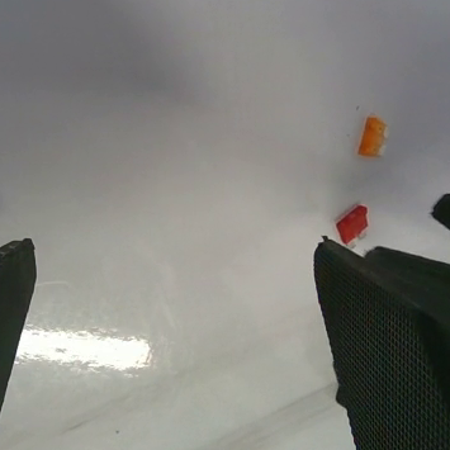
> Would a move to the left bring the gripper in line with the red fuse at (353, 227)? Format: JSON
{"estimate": false}
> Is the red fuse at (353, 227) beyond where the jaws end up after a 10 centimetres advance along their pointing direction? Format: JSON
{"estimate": false}
